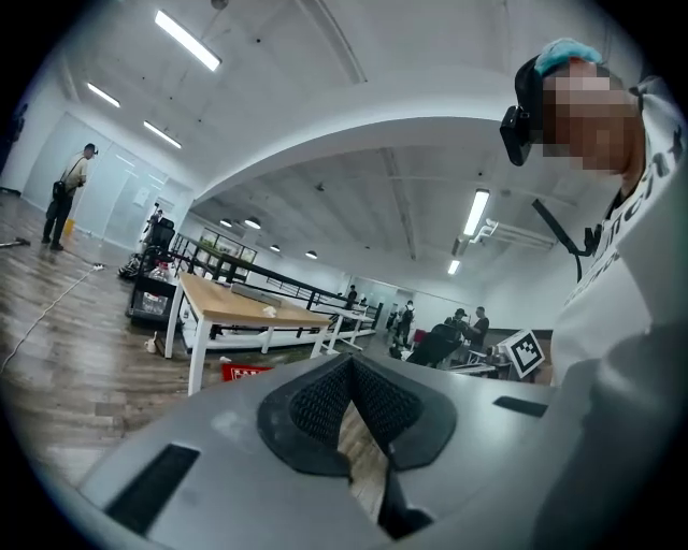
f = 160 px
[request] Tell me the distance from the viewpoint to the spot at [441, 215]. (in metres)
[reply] Roughly 3.33 m
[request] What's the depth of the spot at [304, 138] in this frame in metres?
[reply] Roughly 1.24 m
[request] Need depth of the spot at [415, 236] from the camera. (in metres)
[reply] Roughly 4.69 m
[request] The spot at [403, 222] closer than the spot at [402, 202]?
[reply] Nope
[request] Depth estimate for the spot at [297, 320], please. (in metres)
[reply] Roughly 1.15 m
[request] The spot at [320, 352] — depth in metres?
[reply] Roughly 2.49 m
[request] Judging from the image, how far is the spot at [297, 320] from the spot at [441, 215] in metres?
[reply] Roughly 3.76 m
